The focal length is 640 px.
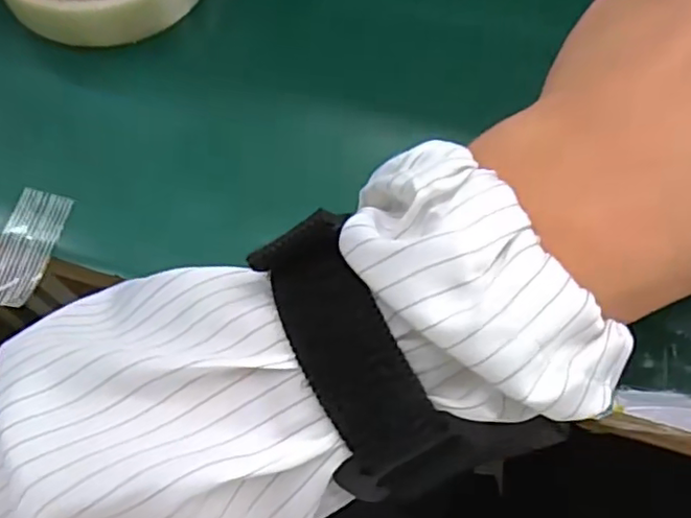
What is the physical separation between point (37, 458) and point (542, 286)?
0.108 m

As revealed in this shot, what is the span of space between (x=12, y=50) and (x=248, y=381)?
20.8 centimetres

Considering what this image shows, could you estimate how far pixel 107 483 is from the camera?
125 mm

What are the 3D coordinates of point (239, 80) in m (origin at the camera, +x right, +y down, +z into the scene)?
(-0.044, -0.071, 0.271)

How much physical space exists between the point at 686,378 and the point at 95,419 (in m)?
0.189

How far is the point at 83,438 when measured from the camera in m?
0.133

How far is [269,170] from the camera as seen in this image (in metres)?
0.262

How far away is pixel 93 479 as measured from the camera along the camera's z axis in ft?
0.412

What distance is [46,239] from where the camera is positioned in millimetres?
231

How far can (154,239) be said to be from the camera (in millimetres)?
244

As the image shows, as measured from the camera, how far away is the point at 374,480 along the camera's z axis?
0.147 m

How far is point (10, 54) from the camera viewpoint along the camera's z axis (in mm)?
270

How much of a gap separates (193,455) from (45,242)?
0.135 m

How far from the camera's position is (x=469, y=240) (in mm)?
129

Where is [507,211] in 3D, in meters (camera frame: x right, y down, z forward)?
(0.032, -0.009, 0.134)

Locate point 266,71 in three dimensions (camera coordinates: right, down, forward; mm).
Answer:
(-33, -75, 273)

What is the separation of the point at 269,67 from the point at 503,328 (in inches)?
7.33
